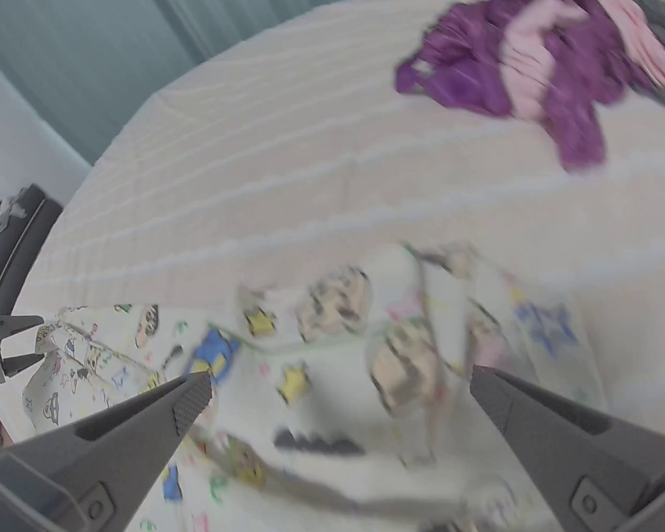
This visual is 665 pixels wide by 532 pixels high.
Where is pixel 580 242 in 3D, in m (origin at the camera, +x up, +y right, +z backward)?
(0.011, 0.159, -0.138)

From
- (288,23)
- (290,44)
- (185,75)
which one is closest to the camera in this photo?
(290,44)

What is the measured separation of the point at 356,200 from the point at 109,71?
202.0 cm

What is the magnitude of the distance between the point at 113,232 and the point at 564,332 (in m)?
0.578

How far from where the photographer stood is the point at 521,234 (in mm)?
157

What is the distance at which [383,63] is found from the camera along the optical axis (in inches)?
13.19

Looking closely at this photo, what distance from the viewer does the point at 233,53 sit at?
781 millimetres

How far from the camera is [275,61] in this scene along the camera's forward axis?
0.528 metres

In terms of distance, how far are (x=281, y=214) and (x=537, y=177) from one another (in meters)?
0.214

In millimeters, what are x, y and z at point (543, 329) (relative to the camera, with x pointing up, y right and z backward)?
(-34, 106, -117)

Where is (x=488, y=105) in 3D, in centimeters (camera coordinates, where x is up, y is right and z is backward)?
(14.6, 14.7, -20.8)

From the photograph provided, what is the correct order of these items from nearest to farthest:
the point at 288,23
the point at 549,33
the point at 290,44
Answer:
the point at 549,33
the point at 290,44
the point at 288,23

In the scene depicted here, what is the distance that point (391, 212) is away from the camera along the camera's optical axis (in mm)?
200

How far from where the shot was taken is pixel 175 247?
0.281m

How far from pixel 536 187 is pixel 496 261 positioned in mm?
72

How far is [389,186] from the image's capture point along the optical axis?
0.215 m

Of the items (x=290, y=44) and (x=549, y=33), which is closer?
(x=549, y=33)

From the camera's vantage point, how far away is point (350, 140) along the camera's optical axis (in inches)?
10.31

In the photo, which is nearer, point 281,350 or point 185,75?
point 281,350

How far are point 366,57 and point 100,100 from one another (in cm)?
201.6

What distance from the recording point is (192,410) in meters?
0.081

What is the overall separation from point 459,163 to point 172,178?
1.370 feet

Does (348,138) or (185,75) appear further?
(185,75)
